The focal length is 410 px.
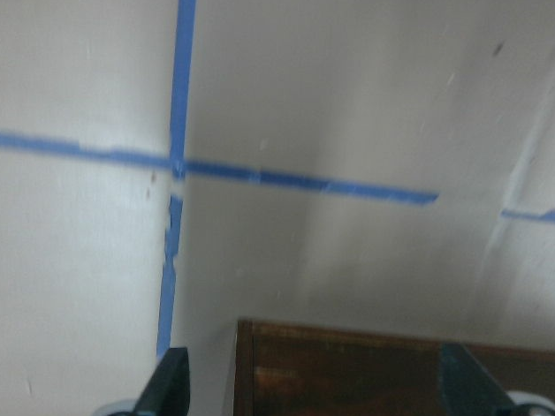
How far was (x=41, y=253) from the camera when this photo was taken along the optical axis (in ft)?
0.95

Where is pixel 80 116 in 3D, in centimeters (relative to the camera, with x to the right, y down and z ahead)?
(-12.5, -5.8, 26.1)

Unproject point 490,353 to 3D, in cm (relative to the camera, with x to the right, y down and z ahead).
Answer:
(17.4, 11.9, 33.3)

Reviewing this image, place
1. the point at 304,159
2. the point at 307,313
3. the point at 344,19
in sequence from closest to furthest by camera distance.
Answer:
the point at 344,19 → the point at 304,159 → the point at 307,313

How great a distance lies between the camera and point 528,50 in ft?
0.87

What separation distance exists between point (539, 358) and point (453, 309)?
0.291 feet

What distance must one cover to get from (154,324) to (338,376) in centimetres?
14.4

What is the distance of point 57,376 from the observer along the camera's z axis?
12.83 inches

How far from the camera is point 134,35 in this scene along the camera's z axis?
247 millimetres

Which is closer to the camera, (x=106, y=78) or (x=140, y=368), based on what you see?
(x=106, y=78)

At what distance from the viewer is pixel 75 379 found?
0.33m

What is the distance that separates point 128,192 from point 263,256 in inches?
4.14

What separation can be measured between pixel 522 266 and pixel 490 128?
11.7cm

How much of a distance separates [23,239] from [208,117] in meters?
0.16

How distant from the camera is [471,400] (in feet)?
0.39

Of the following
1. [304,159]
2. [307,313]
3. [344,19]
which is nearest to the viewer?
[344,19]

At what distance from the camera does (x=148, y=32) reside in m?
0.25

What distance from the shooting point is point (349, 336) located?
0.32 metres

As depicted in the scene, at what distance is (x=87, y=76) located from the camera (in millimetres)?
254

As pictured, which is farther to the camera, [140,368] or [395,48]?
[140,368]

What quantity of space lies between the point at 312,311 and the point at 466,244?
0.420 feet

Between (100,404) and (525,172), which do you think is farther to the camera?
(100,404)

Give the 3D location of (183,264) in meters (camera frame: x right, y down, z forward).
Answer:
(-0.069, 0.042, 0.301)
